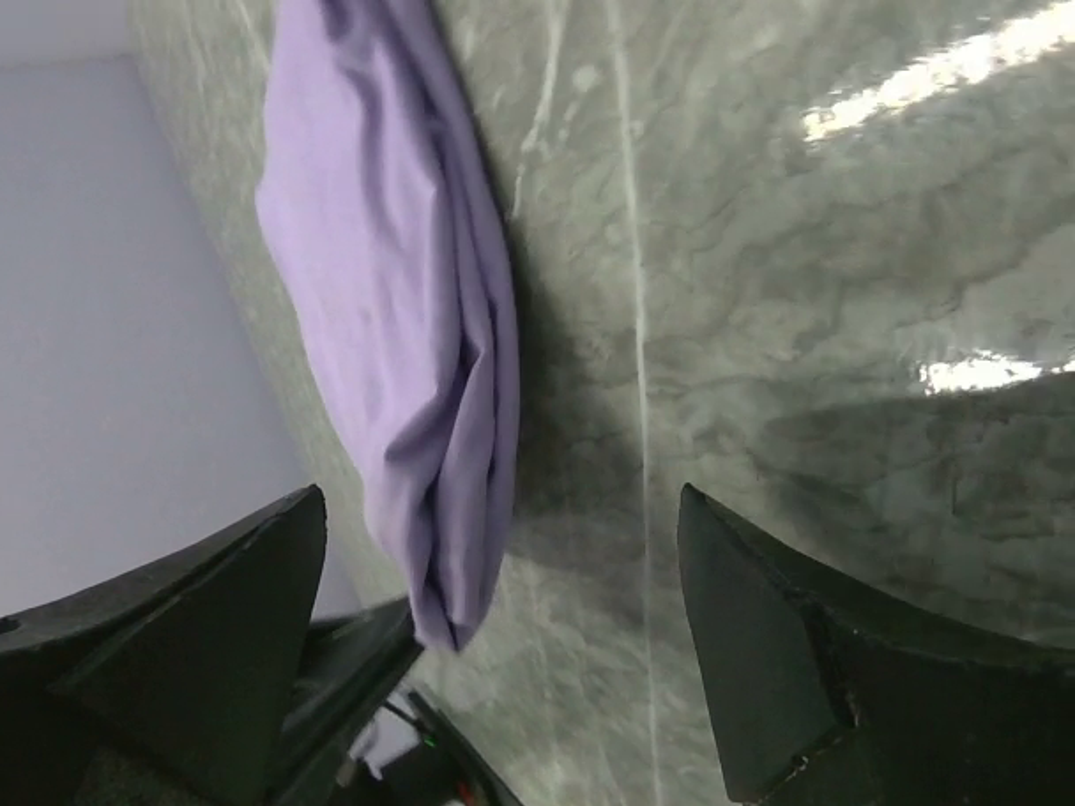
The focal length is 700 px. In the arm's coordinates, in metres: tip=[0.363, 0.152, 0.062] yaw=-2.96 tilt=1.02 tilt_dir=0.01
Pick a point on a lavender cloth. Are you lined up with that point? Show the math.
Lavender cloth: at (377, 211)
Going straight down, the gripper lands at: (679, 423)
Error right in the picture ≈ -0.111 m
Error up in the picture ≈ 0.018 m
Picture right, in the arm's axes = (cos(yaw), sin(yaw)) = (cos(-2.96), sin(-2.96)) = (-0.984, -0.181)
Picture up, in the arm's axes = (-sin(yaw), cos(yaw)) = (0.181, -0.984)
Move = error right × picture right + error up × picture up = -0.111 × (-0.984, -0.181) + 0.018 × (0.181, -0.984) = (0.112, 0.002) m
Goal = tip + move = (0.363, 0.152) + (0.112, 0.002) = (0.475, 0.154) m
Distance to move = √(0.112² + 0.002²) = 0.112 m
Lined up (within 0.02 m)? 0.112 ≥ 0.02, so no
